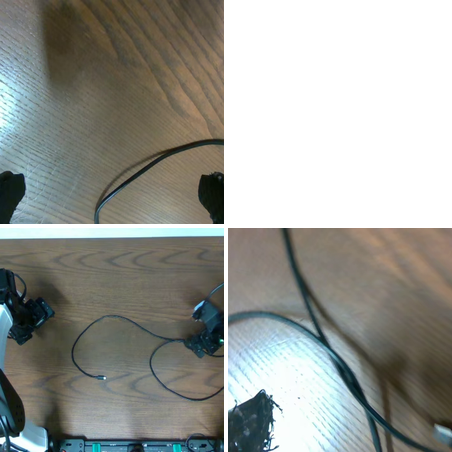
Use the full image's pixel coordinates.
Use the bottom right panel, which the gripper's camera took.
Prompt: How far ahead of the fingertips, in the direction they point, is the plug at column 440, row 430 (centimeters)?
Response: The along-axis distance from the fingertips to the plug at column 440, row 430 works out to 4.2 cm.

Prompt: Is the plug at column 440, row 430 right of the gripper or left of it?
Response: The side of the gripper that the plug at column 440, row 430 is on is the right.

